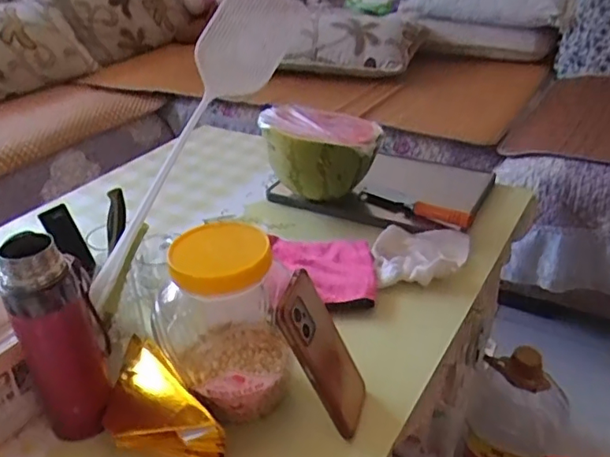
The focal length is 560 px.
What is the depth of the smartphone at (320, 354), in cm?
54.2
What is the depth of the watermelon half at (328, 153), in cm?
92.9
